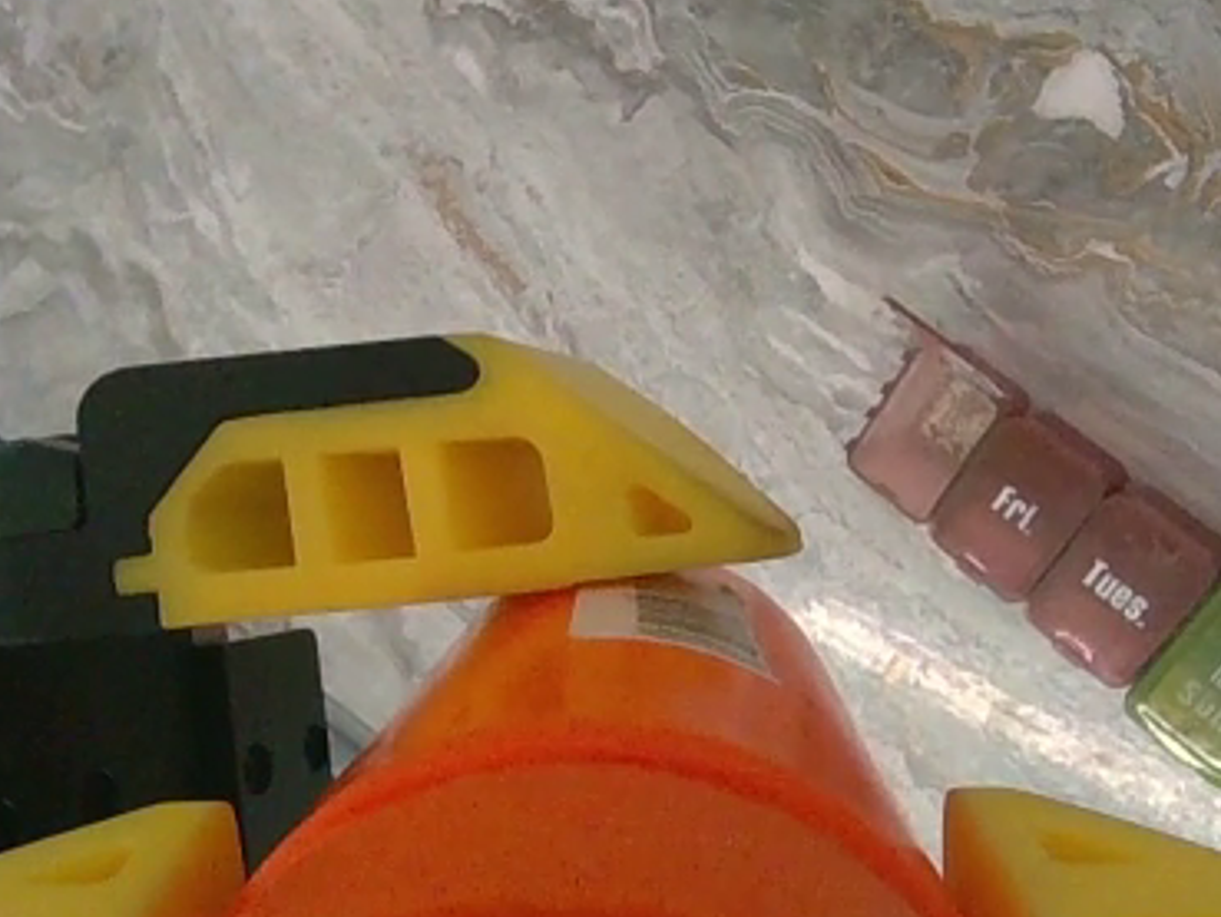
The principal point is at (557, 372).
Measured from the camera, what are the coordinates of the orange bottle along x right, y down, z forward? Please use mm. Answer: (3, 26, 64)
